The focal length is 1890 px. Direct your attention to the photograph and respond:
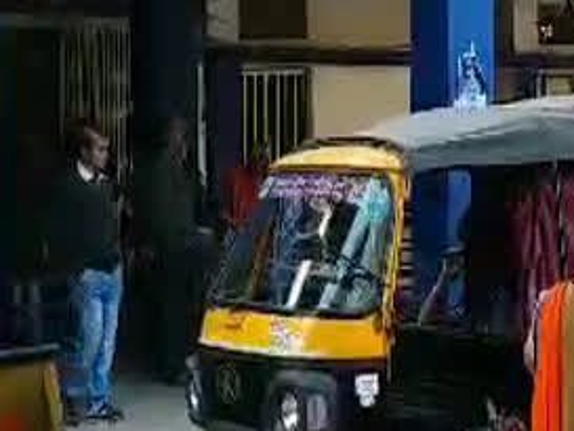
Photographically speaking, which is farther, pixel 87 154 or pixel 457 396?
pixel 87 154

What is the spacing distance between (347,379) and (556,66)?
11928mm

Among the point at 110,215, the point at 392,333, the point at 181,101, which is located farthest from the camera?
the point at 181,101

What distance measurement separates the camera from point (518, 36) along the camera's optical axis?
58.8 ft

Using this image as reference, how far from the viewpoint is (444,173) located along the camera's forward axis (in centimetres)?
726

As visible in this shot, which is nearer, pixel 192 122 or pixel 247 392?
pixel 247 392

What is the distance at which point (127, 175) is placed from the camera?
1560 centimetres

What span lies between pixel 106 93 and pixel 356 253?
970cm

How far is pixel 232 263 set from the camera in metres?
7.34

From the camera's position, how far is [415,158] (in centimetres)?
685

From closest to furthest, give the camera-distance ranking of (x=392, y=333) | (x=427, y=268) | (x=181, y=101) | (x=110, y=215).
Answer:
(x=392, y=333) < (x=427, y=268) < (x=110, y=215) < (x=181, y=101)

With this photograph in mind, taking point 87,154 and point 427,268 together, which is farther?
point 87,154

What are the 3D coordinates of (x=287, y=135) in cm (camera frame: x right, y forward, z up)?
(0, 1701, 71)

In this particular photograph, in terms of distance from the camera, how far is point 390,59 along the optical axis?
1737cm

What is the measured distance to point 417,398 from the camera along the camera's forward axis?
23.8 feet

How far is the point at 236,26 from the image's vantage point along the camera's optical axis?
1697 centimetres

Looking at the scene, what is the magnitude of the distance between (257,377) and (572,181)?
62.8 inches

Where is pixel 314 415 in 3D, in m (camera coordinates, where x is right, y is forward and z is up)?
(0.10, 6.69, -0.70)

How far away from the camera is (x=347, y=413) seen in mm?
6708

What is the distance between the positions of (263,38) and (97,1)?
5.11 feet

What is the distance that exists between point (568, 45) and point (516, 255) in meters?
10.9

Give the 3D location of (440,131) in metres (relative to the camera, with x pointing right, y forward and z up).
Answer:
(0.57, 7.01, 0.31)

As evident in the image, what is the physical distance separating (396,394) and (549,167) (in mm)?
1180
